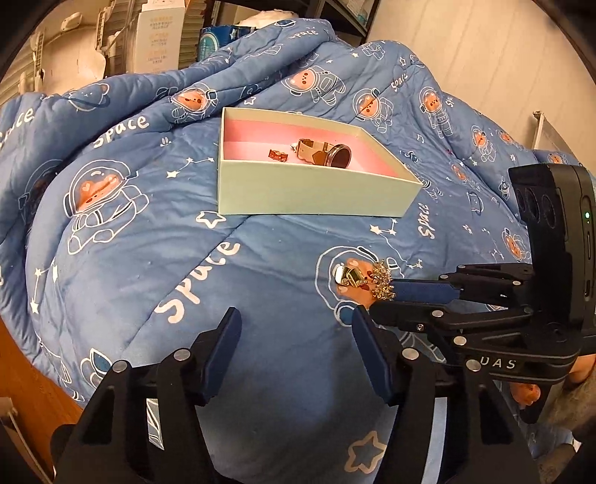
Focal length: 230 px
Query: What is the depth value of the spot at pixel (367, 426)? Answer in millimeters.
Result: It's about 91 millimeters away.
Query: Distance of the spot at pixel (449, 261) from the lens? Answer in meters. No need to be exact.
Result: Depth: 0.21 meters.
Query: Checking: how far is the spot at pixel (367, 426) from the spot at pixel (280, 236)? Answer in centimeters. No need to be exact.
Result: Looks like 14 centimeters.
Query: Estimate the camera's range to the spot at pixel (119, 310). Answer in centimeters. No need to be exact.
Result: Roughly 10 centimeters from the viewpoint.
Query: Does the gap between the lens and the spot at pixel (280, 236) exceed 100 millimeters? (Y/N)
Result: Y
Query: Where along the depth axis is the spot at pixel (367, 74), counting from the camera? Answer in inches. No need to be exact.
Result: I'd say 13 inches.
